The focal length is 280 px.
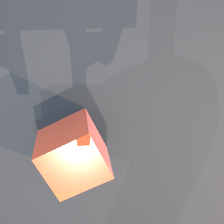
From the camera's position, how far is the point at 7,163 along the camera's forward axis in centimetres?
19.8

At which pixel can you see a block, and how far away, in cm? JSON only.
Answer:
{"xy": [72, 155], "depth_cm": 16.1}

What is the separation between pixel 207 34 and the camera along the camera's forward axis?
18.1 cm

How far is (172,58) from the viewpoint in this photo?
0.183 metres

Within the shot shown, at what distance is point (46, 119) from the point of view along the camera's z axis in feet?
0.617
